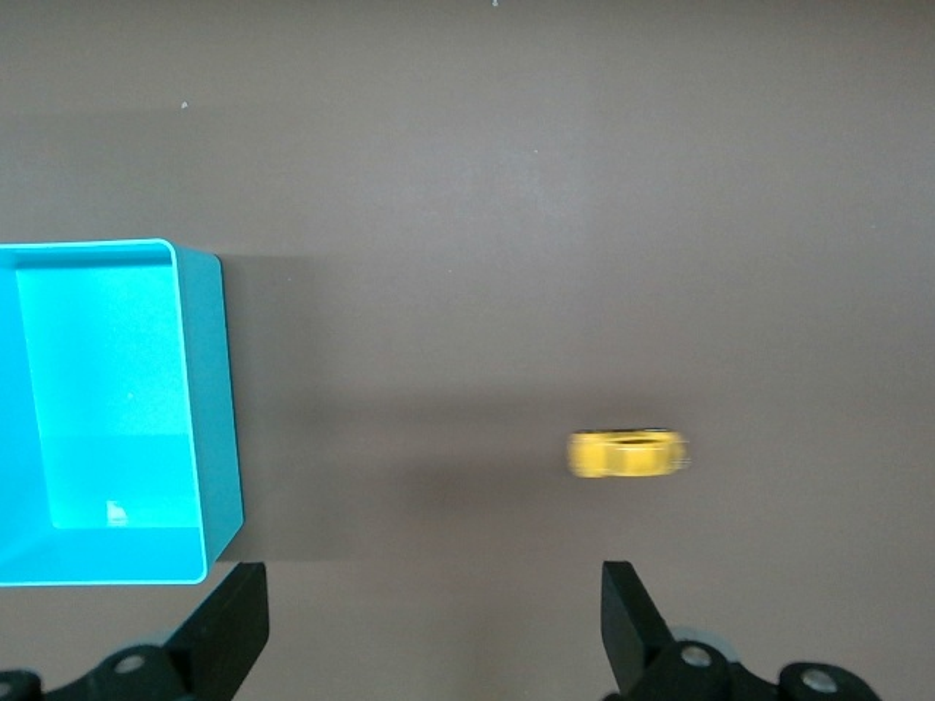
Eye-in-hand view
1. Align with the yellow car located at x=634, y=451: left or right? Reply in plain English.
From the hand's current position, the yellow car located at x=634, y=451 is to the right.
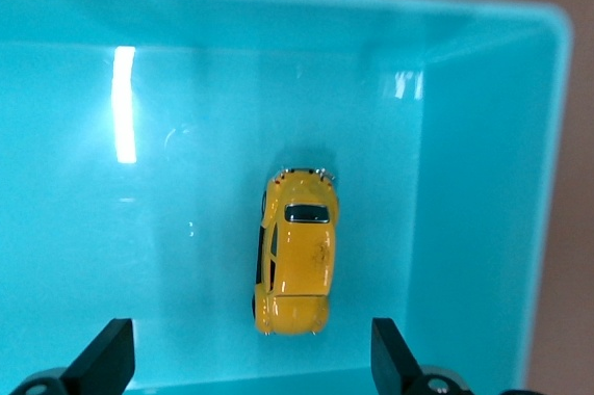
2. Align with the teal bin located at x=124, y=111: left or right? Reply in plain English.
From the hand's current position, the teal bin located at x=124, y=111 is to the left.
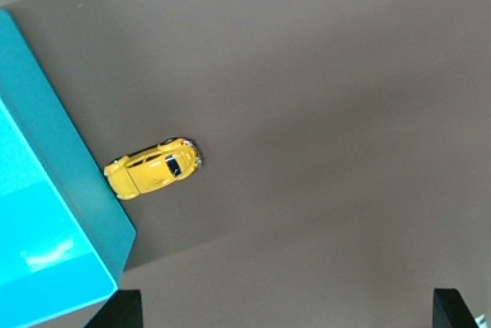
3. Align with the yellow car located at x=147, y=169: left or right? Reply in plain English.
From the hand's current position, the yellow car located at x=147, y=169 is to the left.
